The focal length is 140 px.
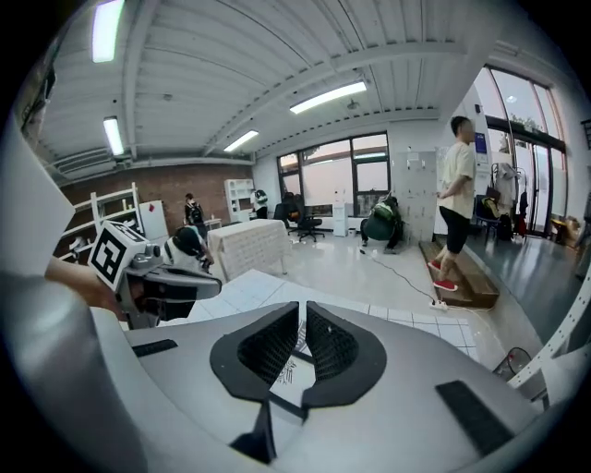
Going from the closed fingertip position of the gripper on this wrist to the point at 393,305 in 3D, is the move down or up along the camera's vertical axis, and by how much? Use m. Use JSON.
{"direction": "down", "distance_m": 0.686}

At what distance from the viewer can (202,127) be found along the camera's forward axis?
7.415 ft

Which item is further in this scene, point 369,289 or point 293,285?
point 369,289

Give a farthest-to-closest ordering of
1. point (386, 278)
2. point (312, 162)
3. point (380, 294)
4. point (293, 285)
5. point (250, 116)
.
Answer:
point (312, 162) → point (250, 116) → point (386, 278) → point (380, 294) → point (293, 285)

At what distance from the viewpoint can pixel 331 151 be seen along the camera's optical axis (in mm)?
3578

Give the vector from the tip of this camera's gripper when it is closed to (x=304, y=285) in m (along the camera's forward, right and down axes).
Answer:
(1.677, 0.046, 0.614)

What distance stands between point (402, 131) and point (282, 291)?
393.2 cm

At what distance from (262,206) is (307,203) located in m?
1.462

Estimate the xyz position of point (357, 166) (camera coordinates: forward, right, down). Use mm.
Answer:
(3327, 1494, -1824)

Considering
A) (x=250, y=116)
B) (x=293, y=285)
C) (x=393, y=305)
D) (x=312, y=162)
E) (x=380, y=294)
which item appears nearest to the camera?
(x=293, y=285)

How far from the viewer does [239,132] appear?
2.937 metres

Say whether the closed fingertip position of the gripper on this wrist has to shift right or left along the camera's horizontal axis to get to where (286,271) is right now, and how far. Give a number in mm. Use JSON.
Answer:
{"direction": "left", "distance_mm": 221}

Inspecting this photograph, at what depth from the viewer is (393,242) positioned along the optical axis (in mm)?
2248

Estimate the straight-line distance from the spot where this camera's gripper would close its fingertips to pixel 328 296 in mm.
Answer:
364

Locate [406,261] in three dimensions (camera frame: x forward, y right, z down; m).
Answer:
(1.931, 1.710, 0.427)

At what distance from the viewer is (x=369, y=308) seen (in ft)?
1.140

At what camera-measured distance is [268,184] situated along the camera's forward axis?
490.4cm

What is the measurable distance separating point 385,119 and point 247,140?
3.720 m

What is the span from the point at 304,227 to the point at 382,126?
10.463 feet

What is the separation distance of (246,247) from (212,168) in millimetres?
4053

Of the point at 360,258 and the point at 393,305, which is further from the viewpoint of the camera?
the point at 360,258

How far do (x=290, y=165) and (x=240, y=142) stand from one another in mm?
1939

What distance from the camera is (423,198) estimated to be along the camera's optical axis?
7.006 feet

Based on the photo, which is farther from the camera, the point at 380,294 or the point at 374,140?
the point at 374,140

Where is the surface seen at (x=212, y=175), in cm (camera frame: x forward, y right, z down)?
(392.3, -290.0, -195.7)

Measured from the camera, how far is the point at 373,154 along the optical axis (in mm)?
3000

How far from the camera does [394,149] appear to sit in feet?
8.405
